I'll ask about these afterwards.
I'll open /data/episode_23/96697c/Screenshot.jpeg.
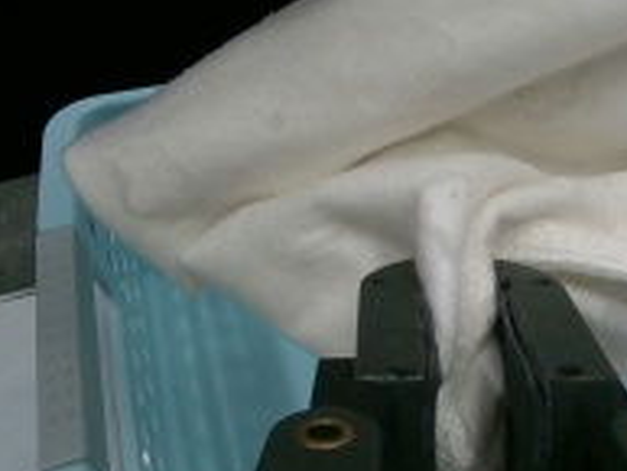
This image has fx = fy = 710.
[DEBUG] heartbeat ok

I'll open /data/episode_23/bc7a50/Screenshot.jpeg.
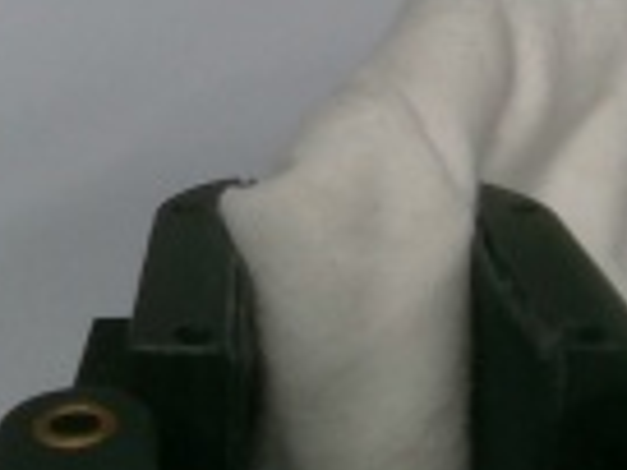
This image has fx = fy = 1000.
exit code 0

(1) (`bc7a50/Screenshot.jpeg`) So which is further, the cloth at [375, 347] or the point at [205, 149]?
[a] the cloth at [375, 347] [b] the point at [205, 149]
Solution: [b] the point at [205, 149]
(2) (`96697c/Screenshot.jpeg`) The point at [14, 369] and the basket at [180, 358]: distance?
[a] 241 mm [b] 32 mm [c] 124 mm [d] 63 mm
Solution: [d] 63 mm
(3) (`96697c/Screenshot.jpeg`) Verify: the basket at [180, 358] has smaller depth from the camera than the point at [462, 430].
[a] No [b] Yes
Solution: [a] No
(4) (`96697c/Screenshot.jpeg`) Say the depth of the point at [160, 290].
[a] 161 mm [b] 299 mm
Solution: [b] 299 mm
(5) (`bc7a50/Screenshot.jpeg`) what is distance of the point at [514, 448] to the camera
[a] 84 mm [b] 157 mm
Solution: [a] 84 mm
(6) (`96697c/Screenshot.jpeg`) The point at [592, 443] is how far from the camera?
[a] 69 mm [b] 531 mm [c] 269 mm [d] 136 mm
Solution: [a] 69 mm
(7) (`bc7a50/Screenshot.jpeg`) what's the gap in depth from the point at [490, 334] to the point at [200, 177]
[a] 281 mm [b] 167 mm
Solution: [b] 167 mm
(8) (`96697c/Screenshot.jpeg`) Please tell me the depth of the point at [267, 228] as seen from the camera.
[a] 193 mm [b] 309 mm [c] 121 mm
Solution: [c] 121 mm
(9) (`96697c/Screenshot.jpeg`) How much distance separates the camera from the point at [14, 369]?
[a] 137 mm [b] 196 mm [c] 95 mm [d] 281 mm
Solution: [d] 281 mm
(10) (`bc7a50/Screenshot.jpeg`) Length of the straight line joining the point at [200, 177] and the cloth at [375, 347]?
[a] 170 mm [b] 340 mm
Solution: [a] 170 mm
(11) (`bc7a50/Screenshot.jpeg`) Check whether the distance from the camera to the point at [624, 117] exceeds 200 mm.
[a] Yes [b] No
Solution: [b] No
